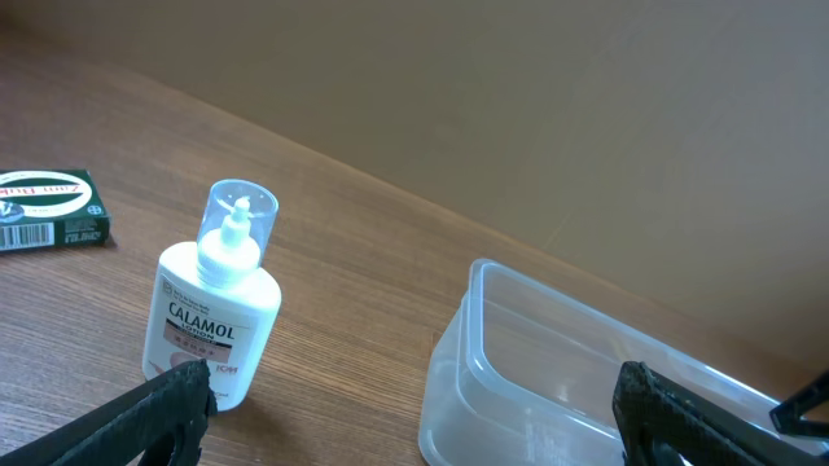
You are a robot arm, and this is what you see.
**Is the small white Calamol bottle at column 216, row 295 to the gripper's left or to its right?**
left

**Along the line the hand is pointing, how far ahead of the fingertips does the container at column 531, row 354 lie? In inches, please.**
~8.4 in

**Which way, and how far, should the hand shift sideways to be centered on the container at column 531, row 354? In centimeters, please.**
right by 10.1 cm

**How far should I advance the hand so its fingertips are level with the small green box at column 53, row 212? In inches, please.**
~7.2 in

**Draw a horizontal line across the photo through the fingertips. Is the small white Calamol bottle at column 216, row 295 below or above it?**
above

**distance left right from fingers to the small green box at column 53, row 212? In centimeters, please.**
left by 24.0 cm

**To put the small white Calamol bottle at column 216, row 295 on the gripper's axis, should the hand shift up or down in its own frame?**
down

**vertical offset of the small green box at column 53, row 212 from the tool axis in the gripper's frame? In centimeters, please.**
down by 3.7 cm

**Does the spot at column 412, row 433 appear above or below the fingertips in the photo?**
below

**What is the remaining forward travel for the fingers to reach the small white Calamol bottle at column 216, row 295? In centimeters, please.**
~9.0 cm

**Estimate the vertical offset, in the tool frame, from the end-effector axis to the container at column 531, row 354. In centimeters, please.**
down by 18.4 cm

